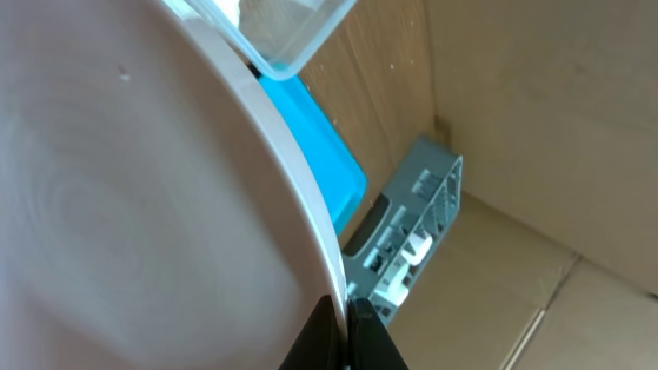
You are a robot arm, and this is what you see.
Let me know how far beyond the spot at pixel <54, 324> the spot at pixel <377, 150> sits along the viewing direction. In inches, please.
About 21.6 inches further away.
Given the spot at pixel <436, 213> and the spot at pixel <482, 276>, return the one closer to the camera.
The spot at pixel <436, 213>.
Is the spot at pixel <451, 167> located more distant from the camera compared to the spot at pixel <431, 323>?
No.
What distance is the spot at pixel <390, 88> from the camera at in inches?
Approximately 23.7 inches.
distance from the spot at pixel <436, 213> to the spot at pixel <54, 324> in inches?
approx 36.5 inches
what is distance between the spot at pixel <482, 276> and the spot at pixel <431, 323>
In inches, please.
My estimate is 8.4 inches.
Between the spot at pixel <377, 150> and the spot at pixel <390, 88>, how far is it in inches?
roughly 5.0 inches
